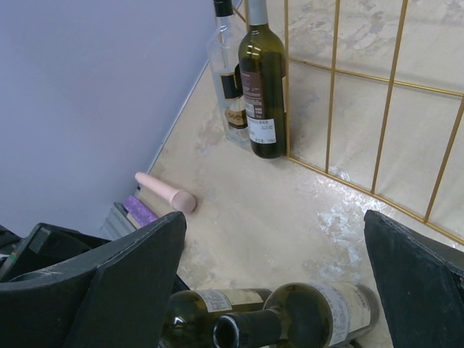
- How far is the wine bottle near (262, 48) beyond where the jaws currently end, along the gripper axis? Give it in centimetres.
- I'd say 37.7 centimetres.
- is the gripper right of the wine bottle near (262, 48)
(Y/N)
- Y
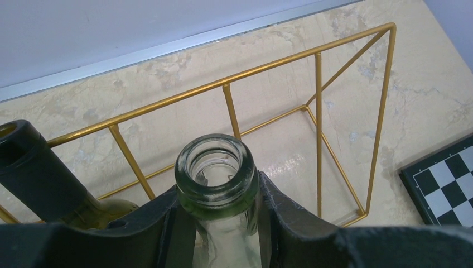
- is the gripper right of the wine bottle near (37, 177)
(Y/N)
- Y
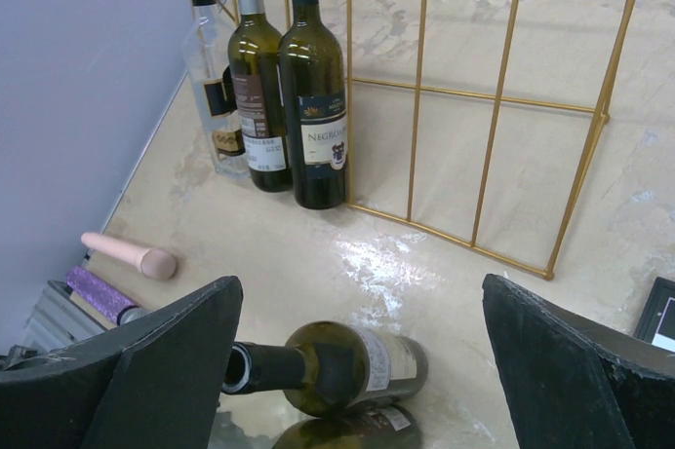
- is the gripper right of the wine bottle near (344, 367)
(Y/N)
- Y
